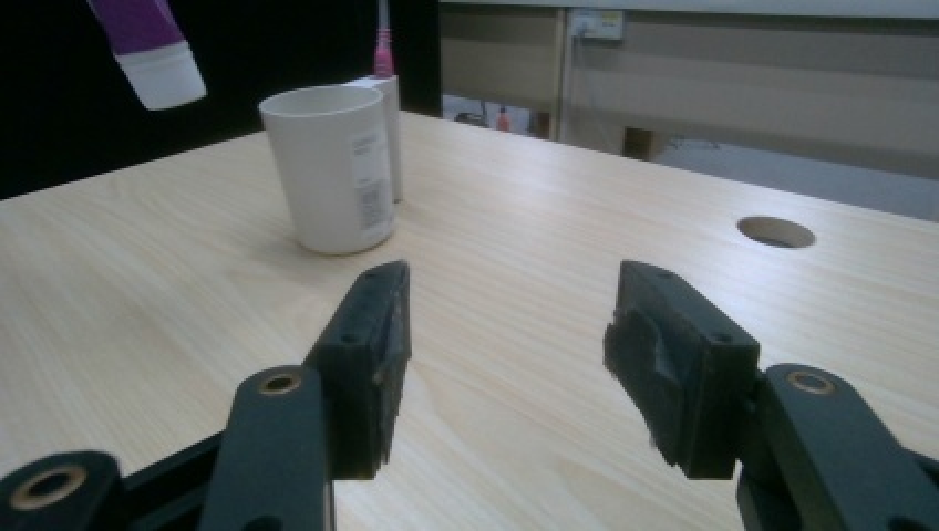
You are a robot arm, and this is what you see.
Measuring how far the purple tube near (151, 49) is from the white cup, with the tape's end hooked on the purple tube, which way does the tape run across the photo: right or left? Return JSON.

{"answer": "right"}

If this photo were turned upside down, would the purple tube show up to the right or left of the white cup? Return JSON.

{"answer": "right"}

